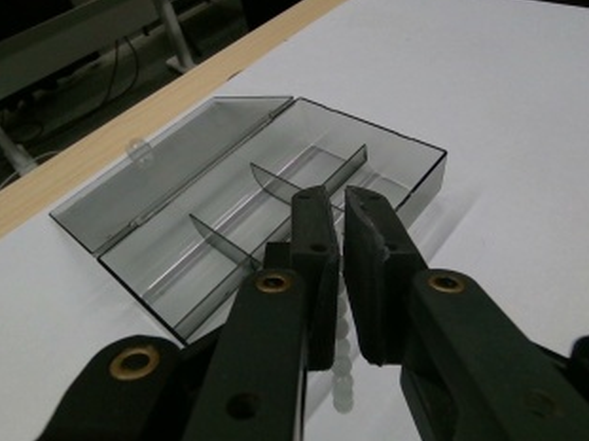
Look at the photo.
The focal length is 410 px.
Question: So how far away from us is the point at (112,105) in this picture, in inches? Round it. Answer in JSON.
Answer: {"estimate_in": 66}

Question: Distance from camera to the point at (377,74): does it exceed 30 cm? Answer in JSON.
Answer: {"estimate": true}

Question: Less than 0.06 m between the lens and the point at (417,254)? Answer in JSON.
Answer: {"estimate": false}

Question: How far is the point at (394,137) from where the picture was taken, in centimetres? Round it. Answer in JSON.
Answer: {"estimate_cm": 27}

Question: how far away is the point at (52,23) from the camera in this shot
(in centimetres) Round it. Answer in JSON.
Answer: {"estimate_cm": 136}

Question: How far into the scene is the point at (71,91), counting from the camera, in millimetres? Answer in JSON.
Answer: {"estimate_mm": 1811}

